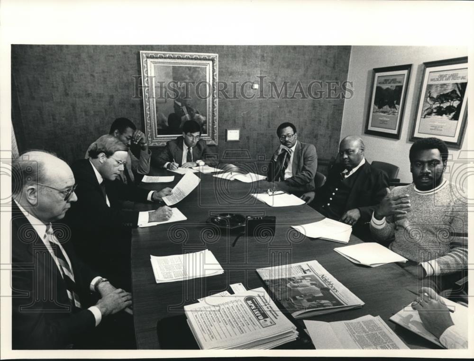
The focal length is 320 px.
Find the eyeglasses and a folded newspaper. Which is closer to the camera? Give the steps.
Eyeglasses: at (65, 192), depth ≈ 119.1 cm
Folded newspaper: at (239, 322), depth ≈ 94.2 cm
Comparison: 94.2 < 119.1
Answer: folded newspaper
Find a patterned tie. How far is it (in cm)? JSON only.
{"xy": [63, 267], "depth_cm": 122.2}
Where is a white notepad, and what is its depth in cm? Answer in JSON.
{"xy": [369, 254], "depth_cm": 119.9}
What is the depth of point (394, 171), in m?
1.600
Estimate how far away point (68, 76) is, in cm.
135.6
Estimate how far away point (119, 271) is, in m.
1.382
